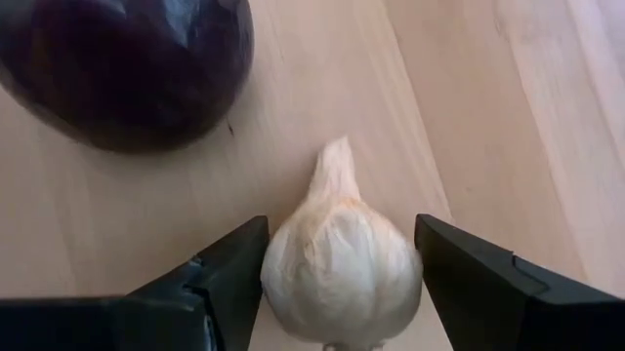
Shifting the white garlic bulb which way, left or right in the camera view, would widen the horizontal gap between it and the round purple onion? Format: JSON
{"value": "right"}
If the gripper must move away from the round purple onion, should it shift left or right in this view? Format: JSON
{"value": "right"}
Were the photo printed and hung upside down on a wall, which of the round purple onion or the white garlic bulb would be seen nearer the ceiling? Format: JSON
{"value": "the white garlic bulb"}
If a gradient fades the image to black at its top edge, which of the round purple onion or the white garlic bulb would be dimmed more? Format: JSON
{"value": "the round purple onion"}
